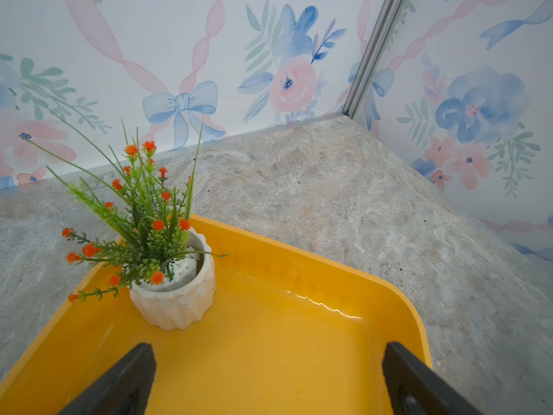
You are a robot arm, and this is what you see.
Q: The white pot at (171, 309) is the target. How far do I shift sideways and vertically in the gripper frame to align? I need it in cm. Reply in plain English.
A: To line the gripper up with the white pot at (171, 309) in its own frame, it should move 9.7 centimeters to the left and 9.6 centimeters down.
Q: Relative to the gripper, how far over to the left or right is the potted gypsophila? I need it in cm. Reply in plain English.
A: 9.7 centimeters to the left to line up with the potted gypsophila.
